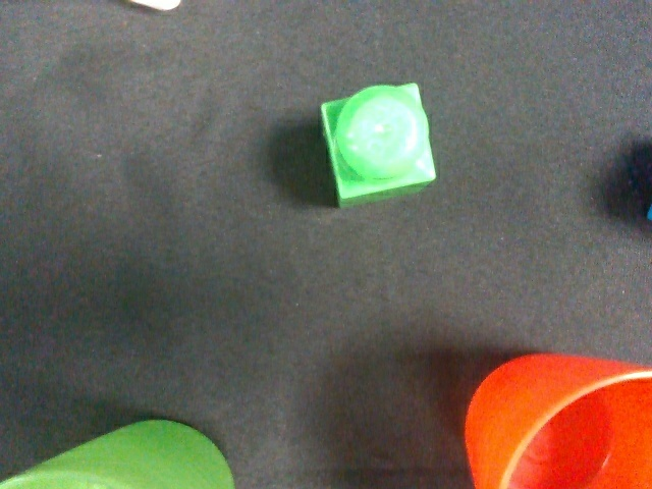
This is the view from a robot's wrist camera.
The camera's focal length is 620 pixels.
Query: the depth at the point at <486, 265> in cm? No need to be exact. Return JSON.
Result: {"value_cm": 23}
Query: How far is the point at <410, 259> away from the point at <267, 84> in cm? No need to be exact. Return JSON.
Result: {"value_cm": 8}
Query: Tell me the distance from the viewpoint to the point at <410, 259>. (Unit: cm) No need to be exact. Return JSON.
Result: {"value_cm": 23}
Query: In this picture, how far from the camera is the point at <625, 428> in cm? No need to be exact. Return JSON.
Result: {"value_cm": 22}
Query: Depth estimate for the point at <615, 290>, please. (Unit: cm) No need to be exact. Return JSON.
Result: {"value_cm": 23}
Query: Where along the depth axis is the point at <204, 350>, counting from the camera in cm? No need to be exact. Return JSON.
Result: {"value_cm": 23}
